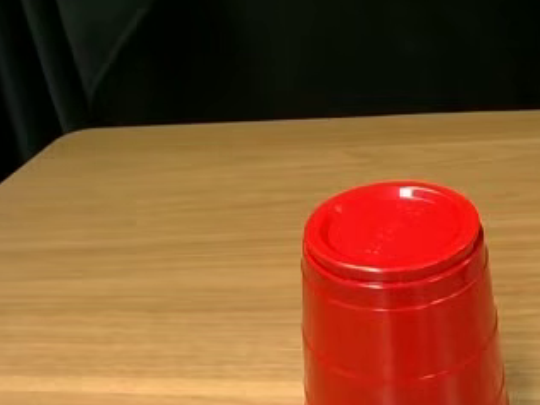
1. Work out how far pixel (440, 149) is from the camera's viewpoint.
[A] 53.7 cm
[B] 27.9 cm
A
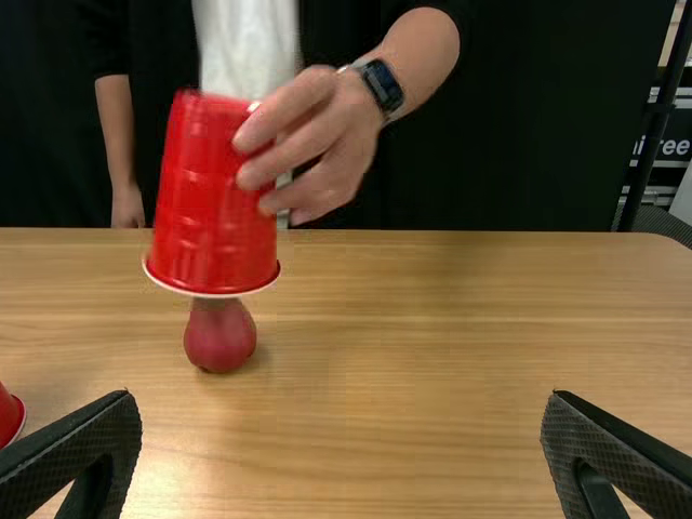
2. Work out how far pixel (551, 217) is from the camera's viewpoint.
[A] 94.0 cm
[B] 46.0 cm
A
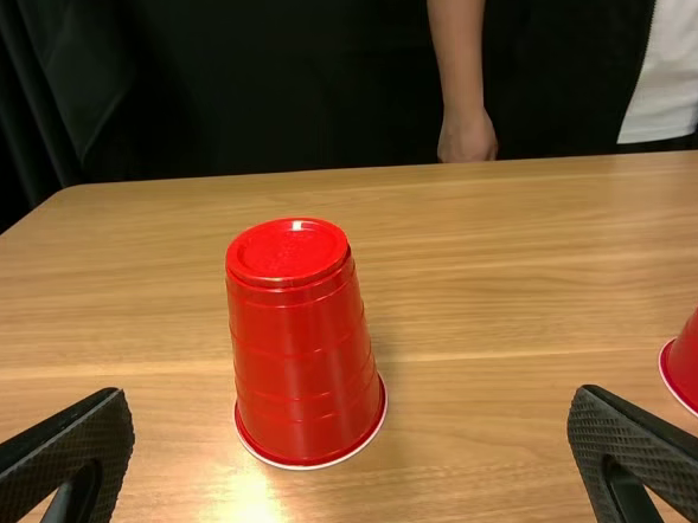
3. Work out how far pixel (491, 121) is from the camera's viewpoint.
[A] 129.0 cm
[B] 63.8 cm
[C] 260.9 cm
B
